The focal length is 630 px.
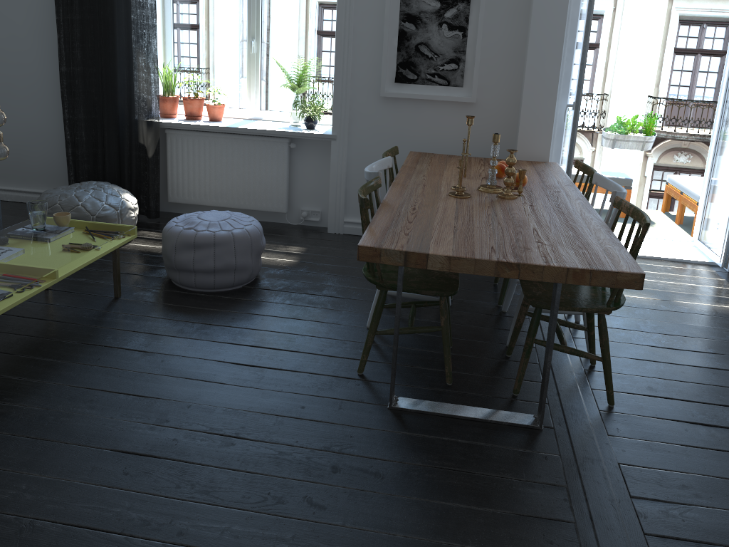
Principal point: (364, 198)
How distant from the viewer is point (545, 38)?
4.13m

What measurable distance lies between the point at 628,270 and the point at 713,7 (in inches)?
452

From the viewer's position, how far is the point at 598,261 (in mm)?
2283

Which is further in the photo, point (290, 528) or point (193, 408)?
point (193, 408)

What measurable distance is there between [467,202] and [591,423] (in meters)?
1.12

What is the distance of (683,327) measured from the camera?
11.5ft

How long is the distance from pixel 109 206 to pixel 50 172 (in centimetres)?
130

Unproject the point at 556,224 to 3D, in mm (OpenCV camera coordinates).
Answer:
(842, 114, 2753)

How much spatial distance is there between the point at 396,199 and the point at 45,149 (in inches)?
137

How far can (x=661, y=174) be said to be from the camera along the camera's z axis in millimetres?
12509

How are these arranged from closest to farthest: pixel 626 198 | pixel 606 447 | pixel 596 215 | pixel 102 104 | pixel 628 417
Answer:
pixel 606 447 < pixel 628 417 < pixel 596 215 < pixel 102 104 < pixel 626 198

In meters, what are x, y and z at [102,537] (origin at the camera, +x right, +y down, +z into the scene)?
(-0.77, 0.99, 1.83)

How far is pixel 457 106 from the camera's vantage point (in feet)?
14.8

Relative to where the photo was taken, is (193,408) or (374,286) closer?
(193,408)

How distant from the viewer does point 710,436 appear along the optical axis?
2.49 m

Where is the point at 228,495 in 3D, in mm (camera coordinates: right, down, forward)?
(-439, 960, 2029)

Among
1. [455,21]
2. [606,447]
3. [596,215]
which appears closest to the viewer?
[606,447]

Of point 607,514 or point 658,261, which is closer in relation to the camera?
point 607,514

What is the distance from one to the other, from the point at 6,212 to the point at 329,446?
3.86 metres

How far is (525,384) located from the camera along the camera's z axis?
280 centimetres

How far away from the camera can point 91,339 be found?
3.00m

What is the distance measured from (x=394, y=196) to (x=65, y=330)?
68.7 inches

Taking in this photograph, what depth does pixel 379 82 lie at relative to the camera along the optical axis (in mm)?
4569
